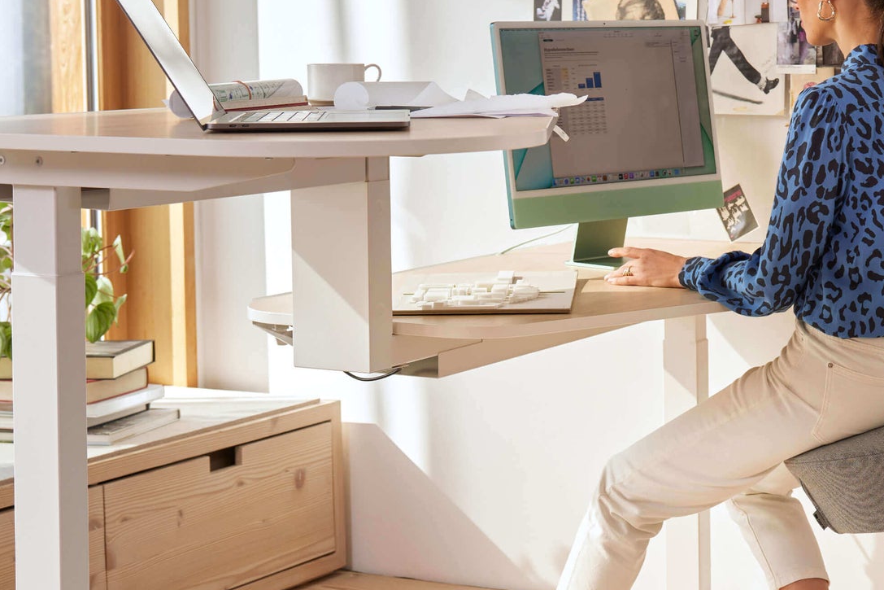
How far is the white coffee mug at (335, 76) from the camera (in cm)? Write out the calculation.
Edges: (306, 75), (378, 75)
Real size ≈ 9.2 cm
Size in pixels = 378 - 306 = 72 px
Focal length ≈ 1630 px
Depth = focal length · real size / size in pixels = 1630 · 9.2 / 72 = 208.3 cm
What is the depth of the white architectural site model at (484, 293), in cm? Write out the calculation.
Edges: (401, 291), (574, 291)
Real size ≈ 23.4 cm
Size in pixels = 574 - 401 = 173 px
Depth = focal length · real size / size in pixels = 1630 · 23.4 / 173 = 220.5 cm
